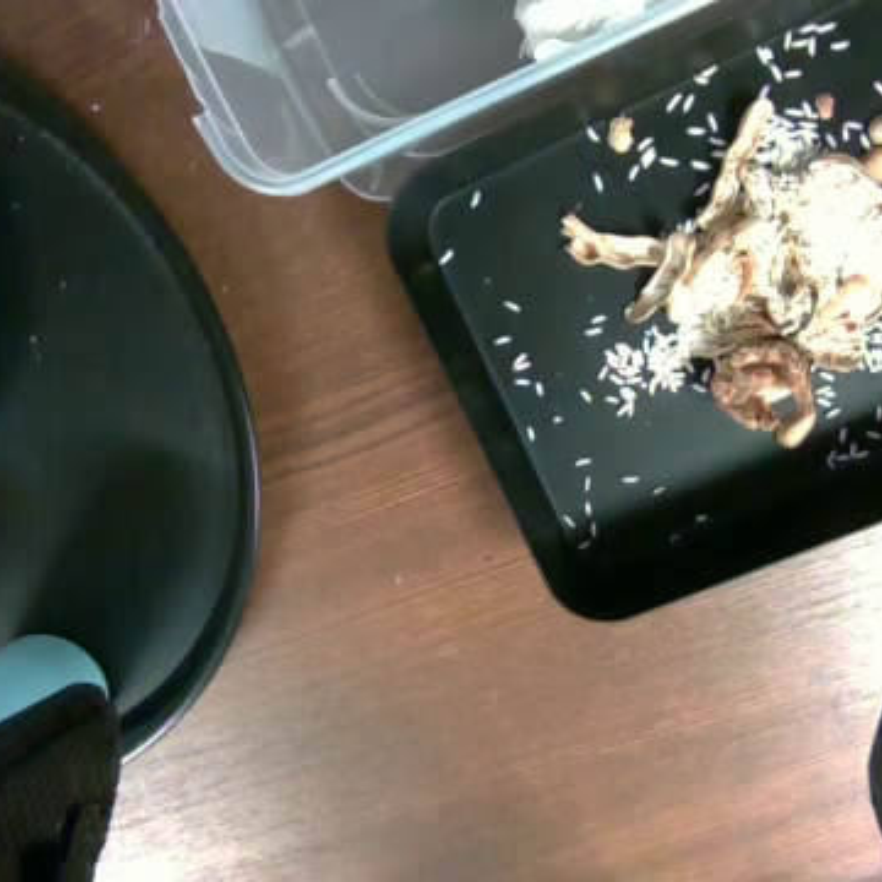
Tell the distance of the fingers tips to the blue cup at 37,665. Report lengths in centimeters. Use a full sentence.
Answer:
The gap between the jaw tips and the blue cup at 37,665 is about 33.3 cm.
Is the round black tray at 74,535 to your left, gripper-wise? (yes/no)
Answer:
yes
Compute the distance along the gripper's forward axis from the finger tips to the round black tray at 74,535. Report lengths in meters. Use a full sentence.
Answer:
The fingertips would draw even with the round black tray at 74,535 after a forward move of 0.239 m.
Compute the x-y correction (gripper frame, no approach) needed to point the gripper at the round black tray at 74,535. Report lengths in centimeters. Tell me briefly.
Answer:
Go 19.2 cm left and 11.9 cm down.
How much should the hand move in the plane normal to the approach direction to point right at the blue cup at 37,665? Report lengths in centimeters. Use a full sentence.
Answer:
It's 20.3 cm left and 16.6 cm down in the gripper's frame.
